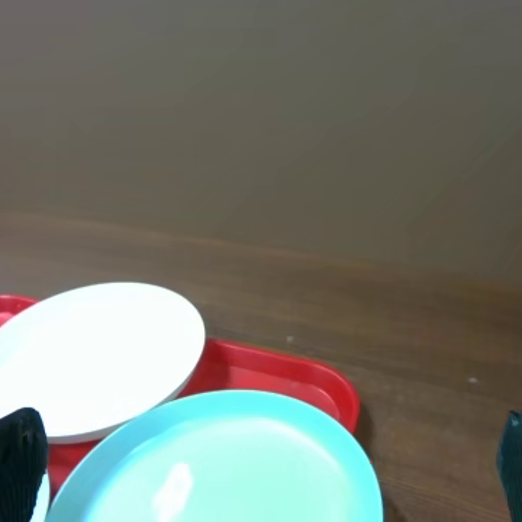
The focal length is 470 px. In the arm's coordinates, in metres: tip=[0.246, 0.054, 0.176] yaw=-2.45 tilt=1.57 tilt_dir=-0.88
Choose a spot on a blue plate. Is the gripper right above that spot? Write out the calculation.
Blue plate: at (234, 464)
Going straight down, the gripper lands: below the picture
Gap right in the picture ≈ -0.021 m
Gap up in the picture ≈ 0.150 m
Picture right, in the arm's axes = (cos(yaw), sin(yaw)) = (cos(-2.45), sin(-2.45)) = (-0.770, -0.638)
Picture up, in the arm's axes = (-sin(yaw), cos(yaw)) = (0.638, -0.770)
Move = gap right × picture right + gap up × picture up = -0.021 × (-0.770, -0.638) + 0.150 × (0.638, -0.770) = (0.112, -0.102) m
Target = tip + move = (0.246, 0.054) + (0.112, -0.102) = (0.358, -0.048) m
Distance to move = √(0.112² + (-0.102)²) = 0.151 m
Lined up (within 0.02 m)? 0.151 ≥ 0.02, so no
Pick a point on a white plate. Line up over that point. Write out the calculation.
White plate: at (89, 355)
Going straight down, the gripper lands: below the picture
Gap right in the picture ≈ -0.160 m
Gap up in the picture ≈ 0.273 m
Picture right, in the arm's axes = (cos(yaw), sin(yaw)) = (cos(-2.45), sin(-2.45)) = (-0.770, -0.638)
Picture up, in the arm's axes = (-sin(yaw), cos(yaw)) = (0.638, -0.770)
Move = gap right × picture right + gap up × picture up = -0.160 × (-0.770, -0.638) + 0.273 × (0.638, -0.770) = (0.297, -0.108) m
Target = tip + move = (0.246, 0.054) + (0.297, -0.108) = (0.543, -0.054) m
Distance to move = √(0.297² + (-0.108)²) = 0.316 m
Already lined up (within 0.02 m)? 0.316 ≥ 0.02, so no
